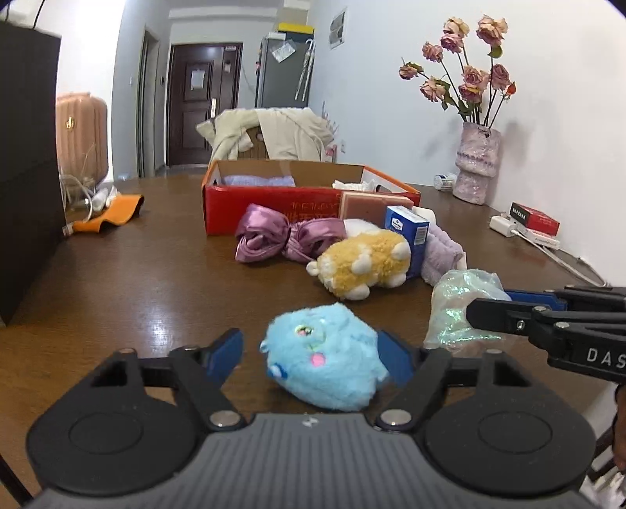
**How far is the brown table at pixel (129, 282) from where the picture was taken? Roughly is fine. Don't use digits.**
twenty-seven centimetres

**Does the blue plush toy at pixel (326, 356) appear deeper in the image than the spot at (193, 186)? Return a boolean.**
false

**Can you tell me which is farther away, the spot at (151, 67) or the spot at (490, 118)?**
the spot at (151, 67)

